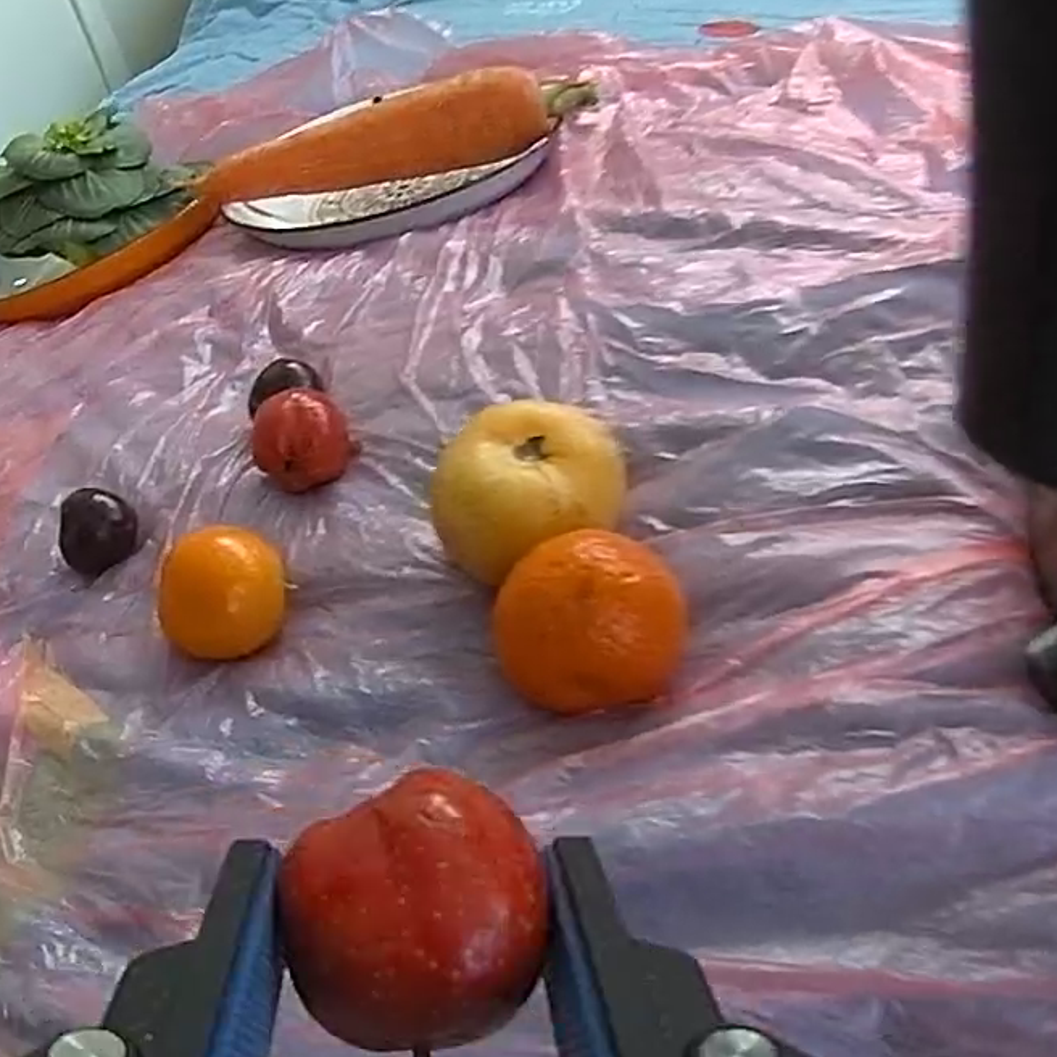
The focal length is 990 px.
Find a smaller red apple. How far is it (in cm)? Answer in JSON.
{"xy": [414, 909], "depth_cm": 10.0}
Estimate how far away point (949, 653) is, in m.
0.201
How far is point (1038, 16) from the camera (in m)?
0.080
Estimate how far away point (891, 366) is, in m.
0.266
